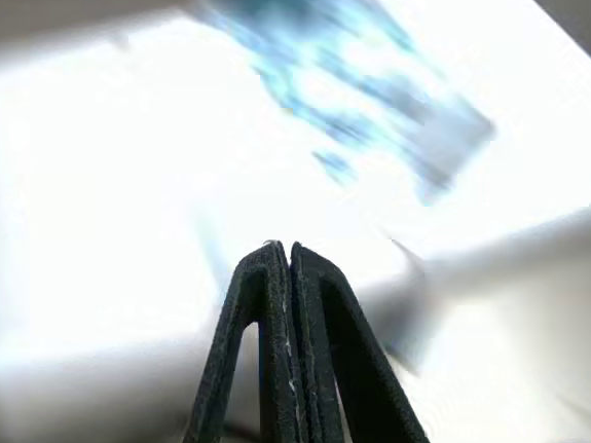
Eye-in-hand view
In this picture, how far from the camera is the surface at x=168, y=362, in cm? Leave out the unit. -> 31.4
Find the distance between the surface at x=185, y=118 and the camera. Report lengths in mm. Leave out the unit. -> 381
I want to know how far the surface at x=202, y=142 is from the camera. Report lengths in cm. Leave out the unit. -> 37.4
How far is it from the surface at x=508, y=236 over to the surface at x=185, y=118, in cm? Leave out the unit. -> 19.9
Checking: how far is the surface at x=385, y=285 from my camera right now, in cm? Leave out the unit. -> 36.6
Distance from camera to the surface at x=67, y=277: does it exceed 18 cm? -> Yep
